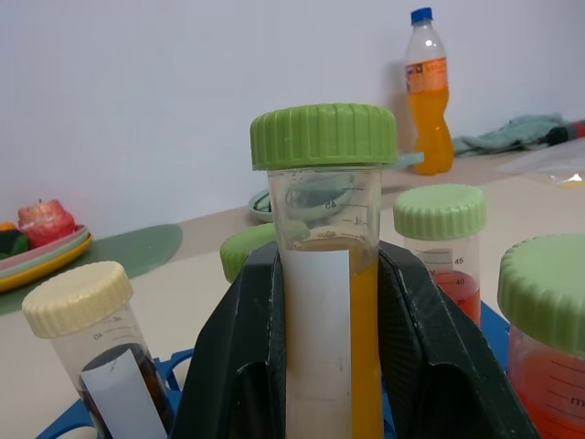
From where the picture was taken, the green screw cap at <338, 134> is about three inches away.
